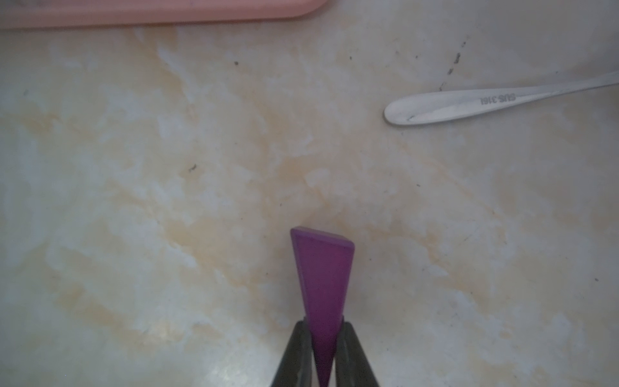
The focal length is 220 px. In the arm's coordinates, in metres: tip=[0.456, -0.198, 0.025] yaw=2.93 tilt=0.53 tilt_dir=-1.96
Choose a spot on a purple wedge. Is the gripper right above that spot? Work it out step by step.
Purple wedge: pixel (323, 284)
Going straight down, the gripper lands at: (317, 327)
Offset right in the image ~ 0.002 m
Offset up in the image ~ 0.020 m
Image right, in the arm's axes = (cos(yaw), sin(yaw)) = (cos(2.93), sin(2.93)) = (-0.978, 0.210)
Image up, in the arm's axes = (-sin(yaw), cos(yaw)) = (-0.210, -0.978)
Move = offset right * image right + offset up * image up = 0.002 * (-0.978, 0.210) + 0.020 * (-0.210, -0.978) = (-0.006, -0.019) m
Target = tip + move = (0.456, -0.198) + (-0.006, -0.019) = (0.450, -0.217) m
Distance to move = sqrt((-0.006)**2 + (-0.019)**2) = 0.01992 m
Lined up (within 0.02 m)? 0.01992 < 0.02, so yes
